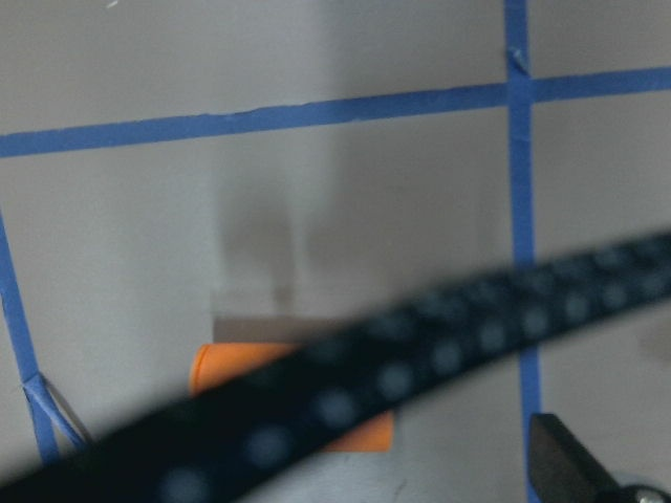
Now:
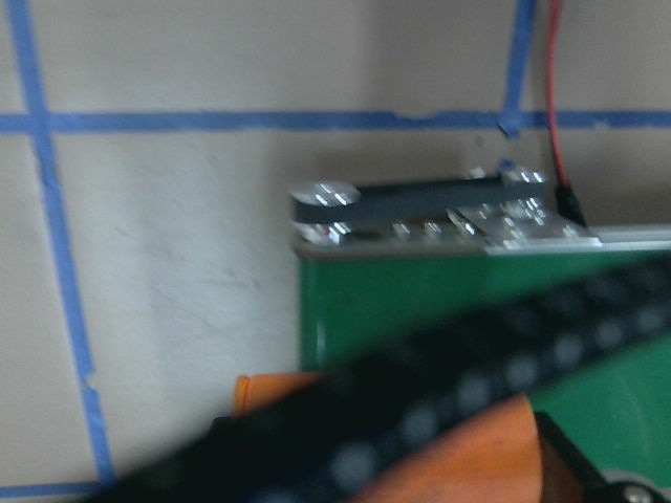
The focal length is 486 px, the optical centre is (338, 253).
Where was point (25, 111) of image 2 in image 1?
out of view
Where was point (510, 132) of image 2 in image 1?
out of view
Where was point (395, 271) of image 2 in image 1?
out of view
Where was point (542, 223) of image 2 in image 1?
out of view
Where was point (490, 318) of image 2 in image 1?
moved
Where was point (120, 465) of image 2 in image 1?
out of view
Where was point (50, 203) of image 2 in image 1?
out of view
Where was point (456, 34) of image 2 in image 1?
out of view
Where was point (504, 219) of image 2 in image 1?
out of view
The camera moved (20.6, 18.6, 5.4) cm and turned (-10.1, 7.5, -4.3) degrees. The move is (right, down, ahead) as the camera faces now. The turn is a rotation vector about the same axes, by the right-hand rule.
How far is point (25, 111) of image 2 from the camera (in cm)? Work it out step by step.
In image 1: out of view, so can't triangulate
Estimated depth ≈ 23.5 cm
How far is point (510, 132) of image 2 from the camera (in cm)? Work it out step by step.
In image 1: out of view, so can't triangulate
Estimated depth ≈ 26.2 cm
